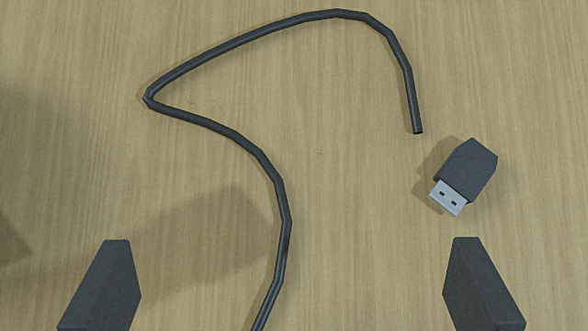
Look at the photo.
> how far between the plug at column 462, row 176 and the spot at column 3, row 264
Use inches.
Approximately 7.3 inches
> What distance separates the plug at column 462, row 176 from the camera? Use inches.
Approximately 7.6 inches
> How far into the scene is the spot at column 136, row 108, counting from the camera? Use inches.
Approximately 7.8 inches
> Is the distance from the camera to the spot at column 3, row 264 greater than the distance to the spot at column 542, row 15? Return a boolean.
False
> Camera-to-spot at column 515, row 86 range? Use inches.
Approximately 8.4 inches
> Depth reading at the spot at column 76, row 21? Use inches.
Approximately 8.1 inches
> Checking: how far is the spot at column 396, row 292 from my camera right now? Use inches.
Approximately 7.4 inches
